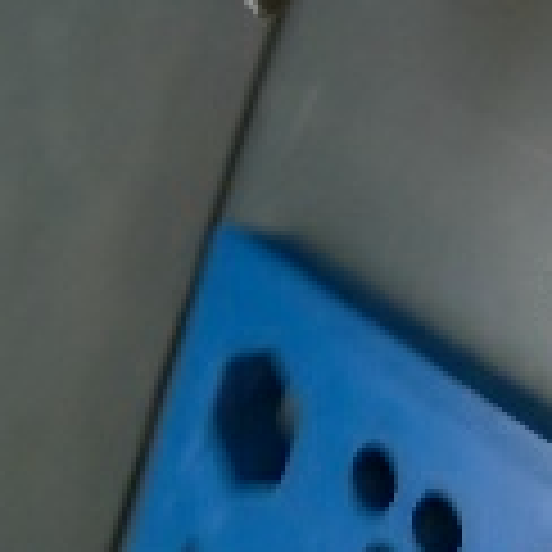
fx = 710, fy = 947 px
Could you estimate how far the point at (269,328) is from the camera?
Options: 279 mm | 565 mm
279 mm

Could you estimate how far the point at (133,70) is from the camera?
Options: 190 mm | 333 mm
333 mm

Could you estimate how far the point at (531,436) is from the camera?
Options: 218 mm | 93 mm | 143 mm
218 mm

Could you estimate how far the point at (499,391) is from the camera?
Options: 249 mm | 498 mm | 998 mm
249 mm

Could you estimate how far the point at (423,201) is from the camera?
Options: 170 mm | 297 mm | 518 mm
297 mm

Could you estimate how far the point at (522,386) is from the camera?
Options: 268 mm | 127 mm
268 mm

What's the distance from my viewpoint to the point at (6,341)?
Options: 353 mm | 218 mm
353 mm

